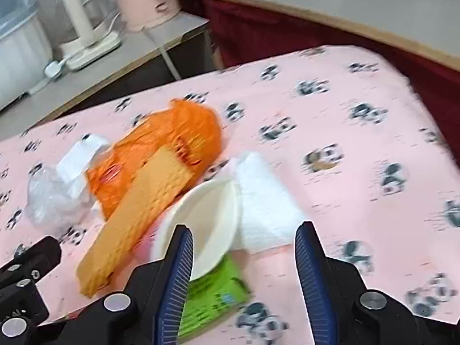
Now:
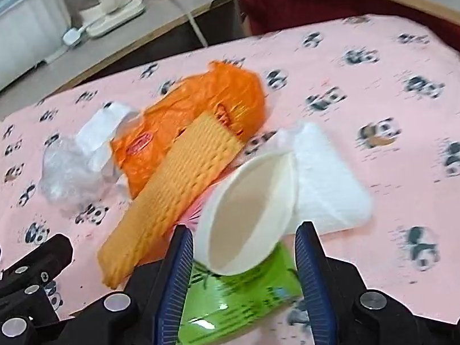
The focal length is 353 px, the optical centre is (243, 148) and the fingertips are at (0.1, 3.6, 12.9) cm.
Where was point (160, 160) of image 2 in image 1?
[127, 188]
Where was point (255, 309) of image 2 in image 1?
[206, 313]
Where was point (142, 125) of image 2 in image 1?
[112, 157]
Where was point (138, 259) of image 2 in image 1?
[109, 271]
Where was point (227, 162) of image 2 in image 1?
[179, 189]
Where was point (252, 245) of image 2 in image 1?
[204, 258]
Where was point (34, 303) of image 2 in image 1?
[26, 295]
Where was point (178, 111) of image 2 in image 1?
[142, 145]
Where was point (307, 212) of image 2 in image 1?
[249, 230]
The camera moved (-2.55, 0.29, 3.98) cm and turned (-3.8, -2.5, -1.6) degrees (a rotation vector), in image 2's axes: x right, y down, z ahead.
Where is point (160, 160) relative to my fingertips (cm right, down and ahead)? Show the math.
Match in image 1: (127, 188)
Lens distortion: too large to triangulate
Depth ≈ 26.6 cm
Right of the camera = (x − centre x) × depth / focal length = (160 − 243) × 26.6 / 353 = -6.3 cm
Down from the camera = (y − centre y) × depth / focal length = (160 − 148) × 26.6 / 353 = 0.9 cm
From the fingertips = (right, down, depth) − fingertips = (-6.3, 0.9, 26.6) − (0.1, 3.6, 12.9) = (-6.4, -2.7, 13.7) cm
If I closed now, would that point be between the fingertips? no
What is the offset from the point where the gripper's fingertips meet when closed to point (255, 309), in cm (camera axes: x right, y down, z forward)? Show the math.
Match in image 1: (206, 313)
Lens distortion: too large to triangulate
Depth ≈ 19.6 cm
Right of the camera ≈ 0.7 cm
Down from the camera ≈ 9.6 cm
From the fingertips = (right, down, depth) − fingertips = (0.7, 9.6, 19.6) − (0.1, 3.6, 12.9) = (0.6, 6.0, 6.7) cm
If I closed now, would that point be between the fingertips? no
